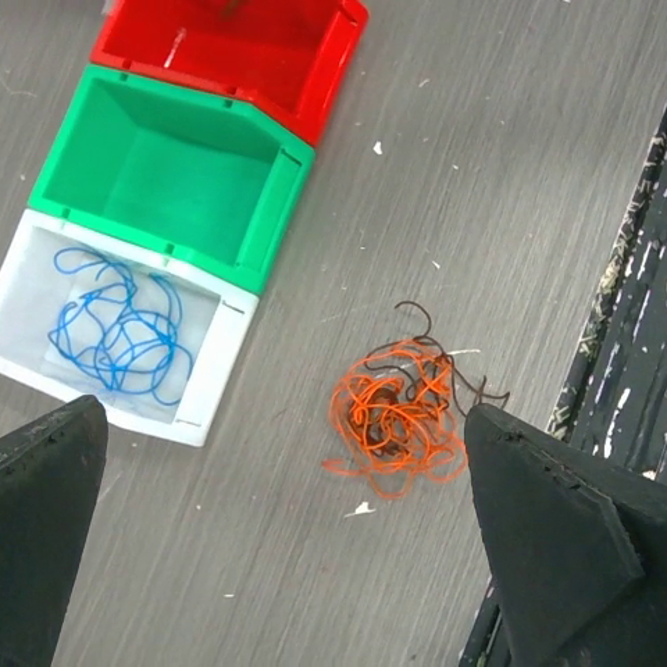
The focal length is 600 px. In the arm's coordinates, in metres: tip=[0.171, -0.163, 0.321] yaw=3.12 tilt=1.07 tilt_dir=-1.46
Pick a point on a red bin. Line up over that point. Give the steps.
Red bin: pixel (261, 52)
Where the gripper would land: (379, 435)
Offset right in the picture: about -0.093 m
Offset up in the picture: about 0.322 m
Picture right, in the arm's axes = (cos(yaw), sin(yaw)) = (cos(3.12), sin(3.12)) = (-1.000, 0.022)
Picture up, in the arm's axes = (-sin(yaw), cos(yaw)) = (-0.022, -1.000)
Move = offset right * picture right + offset up * picture up = -0.093 * (-1.000, 0.022) + 0.322 * (-0.022, -1.000) = (0.086, -0.324) m
New position = tip + move = (0.171, -0.163) + (0.086, -0.324) = (0.257, -0.487) m
Distance to move = sqrt(0.086^2 + (-0.324)^2) = 0.335 m
Lined up before moving (within 0.02 m)? 0.335 >= 0.02, so no
